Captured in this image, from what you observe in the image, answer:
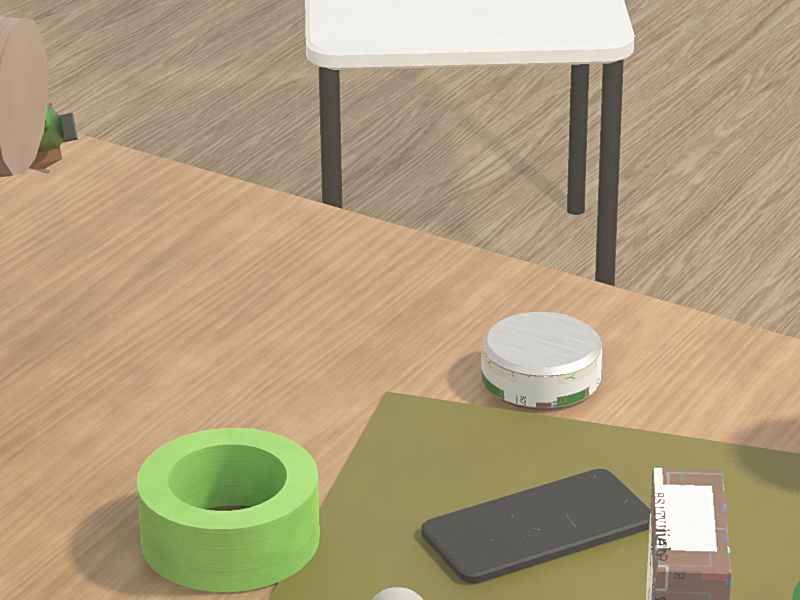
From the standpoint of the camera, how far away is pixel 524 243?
3.768 metres

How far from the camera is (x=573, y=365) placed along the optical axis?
1724mm

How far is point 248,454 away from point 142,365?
20.7 centimetres

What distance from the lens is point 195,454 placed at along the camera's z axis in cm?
160.7

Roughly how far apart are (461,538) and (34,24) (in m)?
0.430

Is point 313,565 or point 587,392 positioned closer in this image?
point 313,565

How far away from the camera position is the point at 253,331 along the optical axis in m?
1.834

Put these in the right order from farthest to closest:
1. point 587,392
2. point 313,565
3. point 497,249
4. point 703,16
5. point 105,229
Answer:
point 703,16 → point 497,249 → point 105,229 → point 587,392 → point 313,565

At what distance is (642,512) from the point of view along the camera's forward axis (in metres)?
1.610

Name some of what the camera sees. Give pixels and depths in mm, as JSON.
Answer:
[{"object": "can", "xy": [541, 360], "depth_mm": 1728}]

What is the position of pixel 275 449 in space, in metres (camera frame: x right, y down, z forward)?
(-0.081, 0.097, 1.606)

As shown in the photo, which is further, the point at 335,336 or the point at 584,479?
the point at 335,336

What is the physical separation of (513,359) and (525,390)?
0.023 m

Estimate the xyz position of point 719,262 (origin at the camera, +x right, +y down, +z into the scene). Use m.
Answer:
(0.478, -0.056, 3.711)

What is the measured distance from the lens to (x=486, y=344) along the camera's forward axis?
1750 millimetres

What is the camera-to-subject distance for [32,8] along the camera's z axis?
4.564 metres

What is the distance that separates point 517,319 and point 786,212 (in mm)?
2139

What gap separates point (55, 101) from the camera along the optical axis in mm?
4217
